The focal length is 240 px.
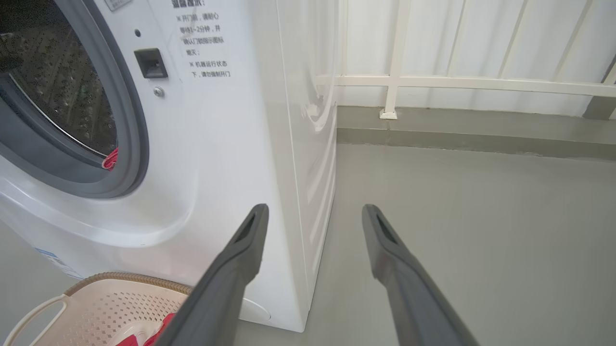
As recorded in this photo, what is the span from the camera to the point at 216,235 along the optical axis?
0.289 metres

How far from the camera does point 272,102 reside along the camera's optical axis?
18.7 cm

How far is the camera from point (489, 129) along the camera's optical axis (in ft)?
3.110

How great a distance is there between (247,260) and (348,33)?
1.176 meters

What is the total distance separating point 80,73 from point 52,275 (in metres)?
0.534

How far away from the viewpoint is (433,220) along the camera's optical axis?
68.3cm

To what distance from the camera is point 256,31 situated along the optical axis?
150mm

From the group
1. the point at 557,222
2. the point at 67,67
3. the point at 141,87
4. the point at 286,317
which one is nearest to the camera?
the point at 141,87

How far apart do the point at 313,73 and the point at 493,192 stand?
0.774m

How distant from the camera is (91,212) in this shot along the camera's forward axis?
1.200 ft

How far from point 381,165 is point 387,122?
0.254 m

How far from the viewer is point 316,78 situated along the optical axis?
33.3 cm

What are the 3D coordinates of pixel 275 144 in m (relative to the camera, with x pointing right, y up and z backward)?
(-0.027, 0.042, -0.203)

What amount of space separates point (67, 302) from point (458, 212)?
94.9cm

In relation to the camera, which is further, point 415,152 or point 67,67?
point 415,152

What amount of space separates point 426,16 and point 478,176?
0.677 m

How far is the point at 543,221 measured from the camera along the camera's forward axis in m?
0.650

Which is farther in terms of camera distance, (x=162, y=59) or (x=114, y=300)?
(x=114, y=300)

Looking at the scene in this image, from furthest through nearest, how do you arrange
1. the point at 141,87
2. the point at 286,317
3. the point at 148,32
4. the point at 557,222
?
the point at 557,222, the point at 286,317, the point at 141,87, the point at 148,32

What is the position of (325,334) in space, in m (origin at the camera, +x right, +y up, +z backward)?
(0.037, -0.282, -0.464)

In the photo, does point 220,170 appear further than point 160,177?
No

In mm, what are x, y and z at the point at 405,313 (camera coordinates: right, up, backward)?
(27, -33, -64)

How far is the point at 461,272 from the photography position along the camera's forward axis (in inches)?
21.66
